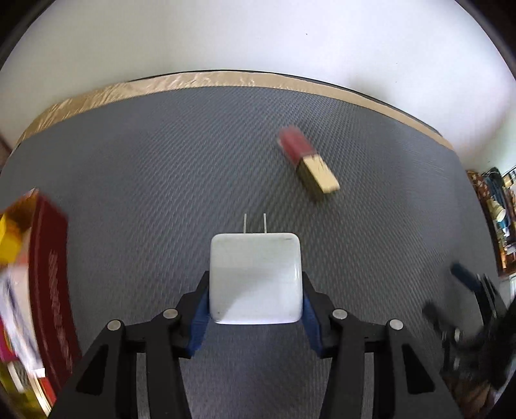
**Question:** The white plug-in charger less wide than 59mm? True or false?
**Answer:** True.

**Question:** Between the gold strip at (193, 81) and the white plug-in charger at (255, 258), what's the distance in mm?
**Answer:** 281mm.

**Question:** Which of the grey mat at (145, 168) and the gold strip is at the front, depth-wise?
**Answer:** The grey mat.

